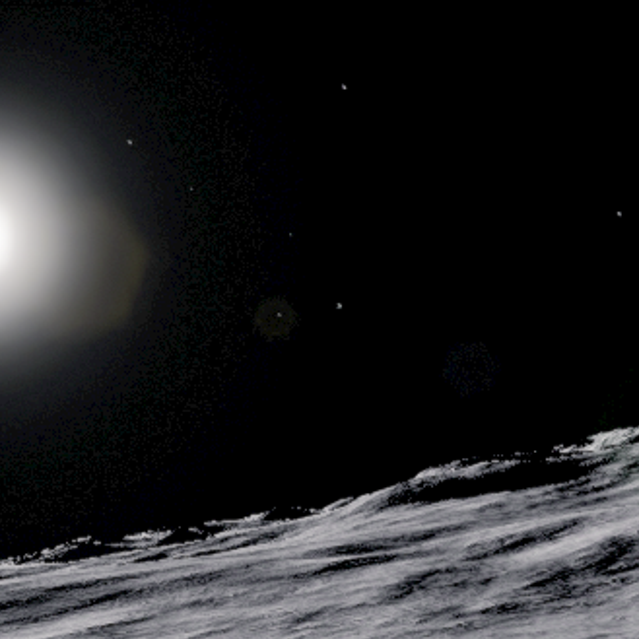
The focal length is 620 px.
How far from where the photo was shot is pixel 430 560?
72828mm

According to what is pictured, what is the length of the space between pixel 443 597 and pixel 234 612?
20.2 meters

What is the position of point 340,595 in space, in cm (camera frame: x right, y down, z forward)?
(226, 2608, 5671)

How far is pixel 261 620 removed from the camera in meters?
50.8

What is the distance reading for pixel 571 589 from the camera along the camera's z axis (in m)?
45.6

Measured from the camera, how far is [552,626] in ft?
115

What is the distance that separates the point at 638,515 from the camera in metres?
71.8

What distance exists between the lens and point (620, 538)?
59536mm

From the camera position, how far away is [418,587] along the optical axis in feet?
180

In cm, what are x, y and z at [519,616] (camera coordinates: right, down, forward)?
(1313, 1956, 3869)

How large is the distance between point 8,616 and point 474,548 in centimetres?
5777

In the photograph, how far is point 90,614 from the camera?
70.2 metres

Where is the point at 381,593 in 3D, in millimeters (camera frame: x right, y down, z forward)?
(5813, 24932, 54344)

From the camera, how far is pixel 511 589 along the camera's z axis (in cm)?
4858

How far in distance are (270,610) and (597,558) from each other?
2975 centimetres
